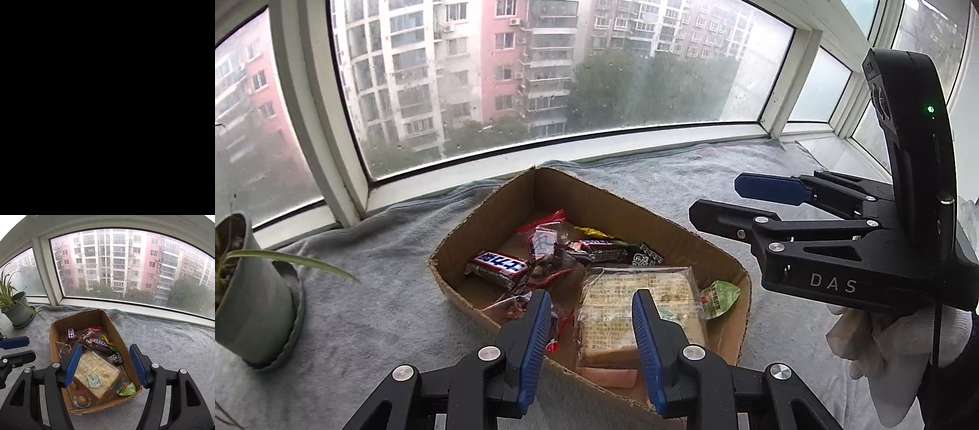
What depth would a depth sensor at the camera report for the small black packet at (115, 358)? Around 24.3 centimeters.
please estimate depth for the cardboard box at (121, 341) Depth: 23.7 centimeters.
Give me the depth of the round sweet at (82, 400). Approximately 17.4 centimeters.
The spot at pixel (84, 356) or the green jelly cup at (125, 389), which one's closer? Should be the green jelly cup at (125, 389).
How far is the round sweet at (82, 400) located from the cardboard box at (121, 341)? That's roughly 17.0 centimeters.
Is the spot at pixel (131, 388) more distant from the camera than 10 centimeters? yes
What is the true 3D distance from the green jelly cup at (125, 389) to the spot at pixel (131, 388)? Approximately 1.4 centimeters.
